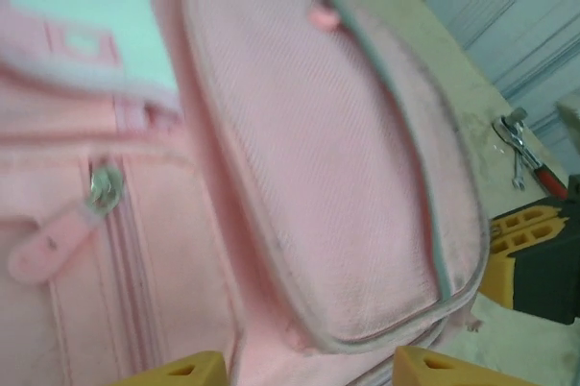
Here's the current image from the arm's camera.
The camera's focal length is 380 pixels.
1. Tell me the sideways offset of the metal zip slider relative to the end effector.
8.3 centimetres to the left
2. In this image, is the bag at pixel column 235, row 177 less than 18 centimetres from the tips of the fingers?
yes
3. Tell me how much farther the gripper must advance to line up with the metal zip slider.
2.9 centimetres
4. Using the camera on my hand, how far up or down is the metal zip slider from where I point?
1.3 centimetres up
